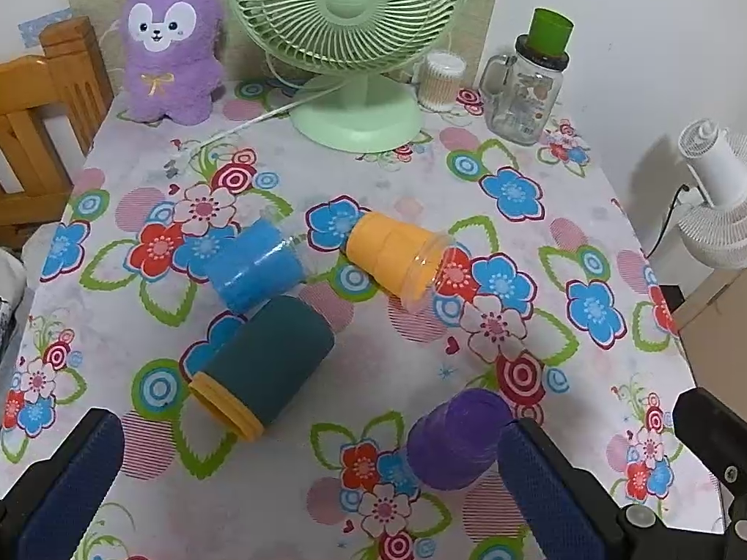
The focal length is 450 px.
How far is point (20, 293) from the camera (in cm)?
59.7
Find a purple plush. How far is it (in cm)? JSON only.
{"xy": [172, 41], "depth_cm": 47.4}
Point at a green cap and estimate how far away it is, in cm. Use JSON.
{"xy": [550, 33], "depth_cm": 42.2}
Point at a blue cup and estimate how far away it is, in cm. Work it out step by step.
Pixel: (256, 268)
Edges: (218, 293), (290, 243)
Span in pixels = √((290 − 218)² + (293 − 243)²) = 88 px
Actual span ≈ 7.3 cm
Depth = focal length × actual span ÷ span in pixels = 450 × 7.3 ÷ 88 = 37.3 cm
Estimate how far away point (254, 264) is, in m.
0.369
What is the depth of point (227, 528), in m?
0.305
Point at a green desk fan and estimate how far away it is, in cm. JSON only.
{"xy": [348, 15], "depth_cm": 34.4}
